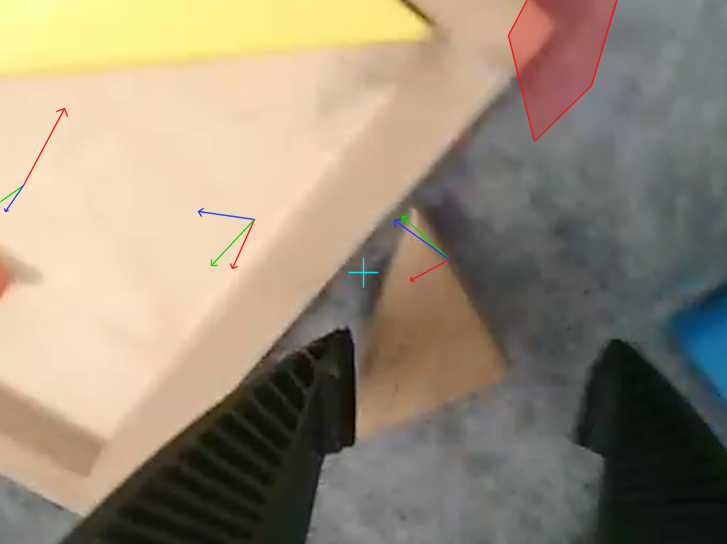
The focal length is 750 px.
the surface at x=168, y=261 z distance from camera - 0.125 metres
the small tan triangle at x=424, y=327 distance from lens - 0.120 metres
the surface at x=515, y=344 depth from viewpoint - 0.132 metres
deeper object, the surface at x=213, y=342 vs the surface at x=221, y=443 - The surface at x=213, y=342
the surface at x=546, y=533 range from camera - 0.154 metres
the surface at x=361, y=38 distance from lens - 0.097 metres
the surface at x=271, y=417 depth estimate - 0.106 metres
